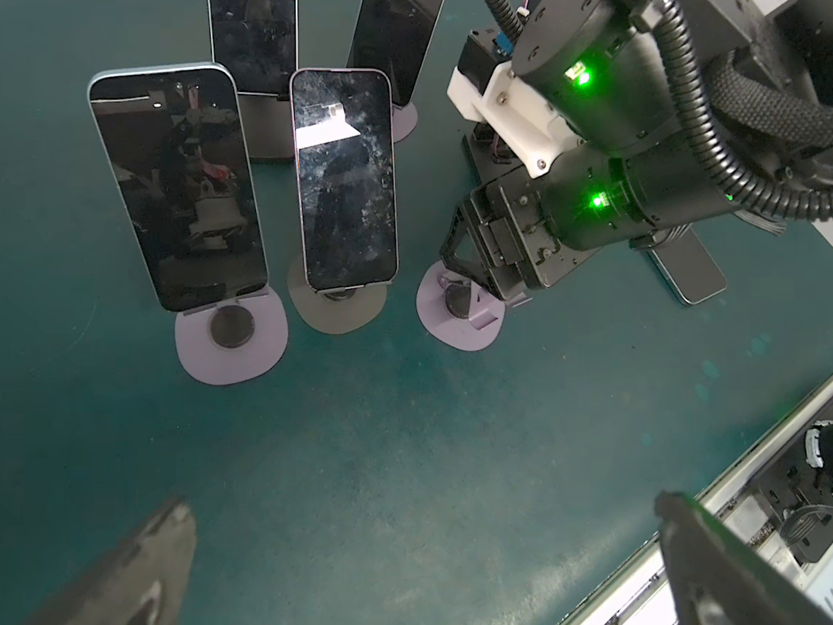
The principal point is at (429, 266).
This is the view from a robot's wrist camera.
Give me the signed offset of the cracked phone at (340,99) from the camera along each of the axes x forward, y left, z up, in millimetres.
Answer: (333, 58, 100)
